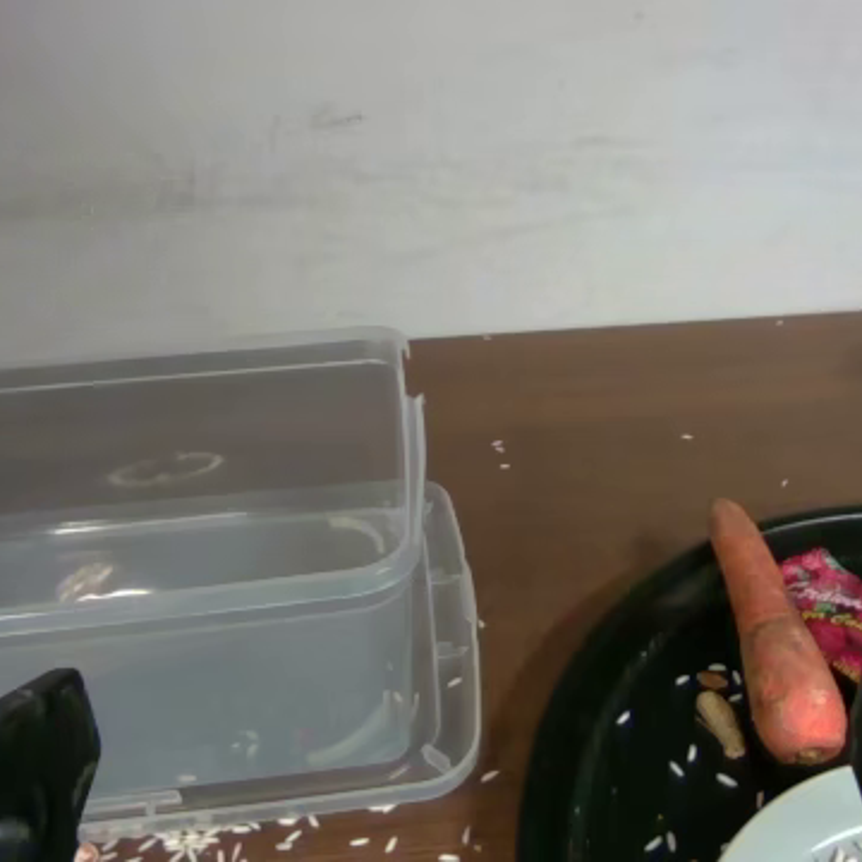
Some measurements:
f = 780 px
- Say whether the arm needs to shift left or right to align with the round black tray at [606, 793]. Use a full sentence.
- Compared with the jaws, the round black tray at [606, 793] is off to the right.
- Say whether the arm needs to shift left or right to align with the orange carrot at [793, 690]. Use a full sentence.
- Compared with the jaws, the orange carrot at [793, 690] is off to the right.
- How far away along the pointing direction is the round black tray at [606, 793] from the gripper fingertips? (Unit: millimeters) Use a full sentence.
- The approach-axis offset between the TCP and the round black tray at [606, 793] is 114 millimeters.
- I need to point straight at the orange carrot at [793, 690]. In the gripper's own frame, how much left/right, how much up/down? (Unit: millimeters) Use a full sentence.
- The sideways and vertical offset from the gripper's axis to the orange carrot at [793, 690] is 110 millimeters to the right and 127 millimeters down.
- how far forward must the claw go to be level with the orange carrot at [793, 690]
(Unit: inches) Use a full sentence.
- Along the tool axis, the orange carrot at [793, 690] sits beyond the tool tip by 5.2 inches.
